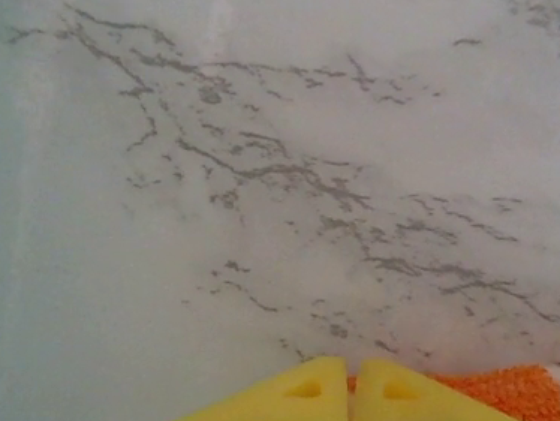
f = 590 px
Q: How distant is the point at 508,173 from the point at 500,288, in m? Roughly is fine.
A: 0.02 m or so.
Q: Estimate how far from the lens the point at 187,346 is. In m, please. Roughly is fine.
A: 0.10 m or so.
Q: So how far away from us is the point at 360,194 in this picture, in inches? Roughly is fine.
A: Approximately 4 in.
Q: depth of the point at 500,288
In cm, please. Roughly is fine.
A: Approximately 10 cm.
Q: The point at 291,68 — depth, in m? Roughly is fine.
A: Roughly 0.10 m from the viewpoint.
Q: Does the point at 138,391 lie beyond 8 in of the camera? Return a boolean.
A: False
